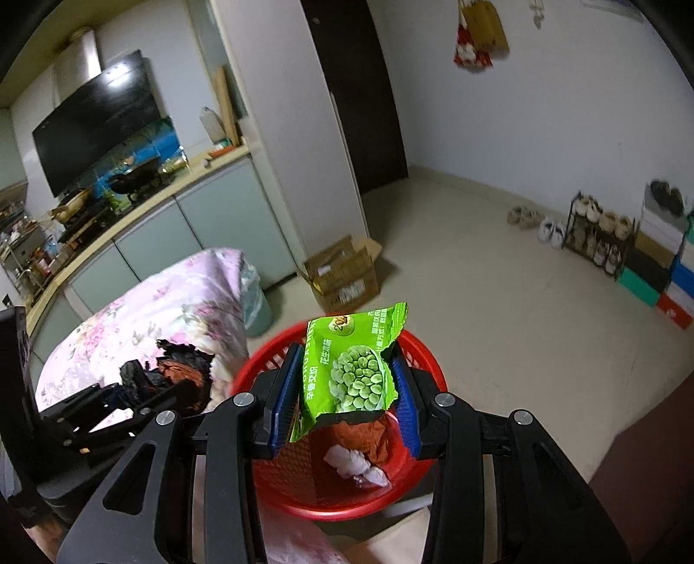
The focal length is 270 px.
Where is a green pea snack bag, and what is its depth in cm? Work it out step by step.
Location: (348, 380)
Edge pixels: (303, 367), (392, 377)
Apparent size = √((392 − 303)² + (377 − 367)²) = 90 px
Real size ≈ 3.5 cm
Distance from the camera = focal length × real size ÷ apparent size = 270 × 3.5 ÷ 90 = 10.5 cm
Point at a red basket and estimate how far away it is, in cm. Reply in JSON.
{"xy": [297, 482], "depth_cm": 22.9}
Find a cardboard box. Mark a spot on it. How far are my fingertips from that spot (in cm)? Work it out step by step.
Where the fingertips would meet: pixel (346, 358), depth ≈ 12.9 cm
Cardboard box: pixel (341, 275), depth ≈ 107.2 cm
Ahead = object depth − fingertip depth = 107.2 − 12.9 = 94.3 cm
Right of the fingertips ≈ -1.4 cm
Down from the fingertips ≈ -7.6 cm
Total distance = √(ahead² + right² + down²) = √(94.3² + (-1.4)² + (-7.6)²) = 94.6 cm
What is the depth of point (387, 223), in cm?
169.8
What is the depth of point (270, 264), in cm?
135.8
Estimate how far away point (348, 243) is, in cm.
118.9
